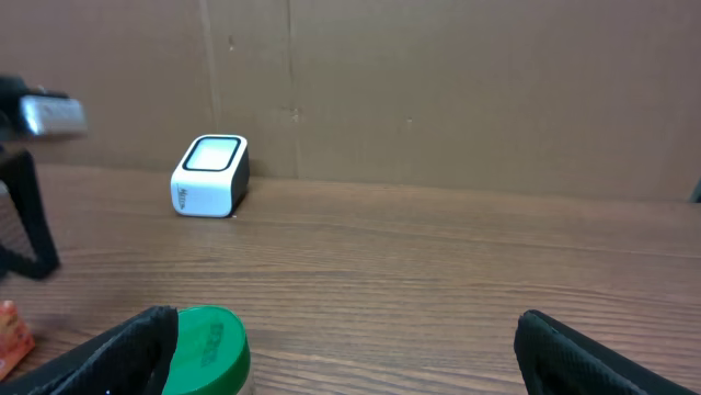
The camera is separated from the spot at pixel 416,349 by 31 centimeters.
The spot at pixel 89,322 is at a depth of 33 centimeters.
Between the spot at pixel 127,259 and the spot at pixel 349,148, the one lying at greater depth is the spot at pixel 349,148.
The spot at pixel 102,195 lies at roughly 58 centimeters from the camera.
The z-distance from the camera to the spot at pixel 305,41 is 55 centimeters.
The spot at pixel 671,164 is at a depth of 55 centimeters.
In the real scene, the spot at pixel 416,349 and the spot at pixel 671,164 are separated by 54 centimeters, point to point.
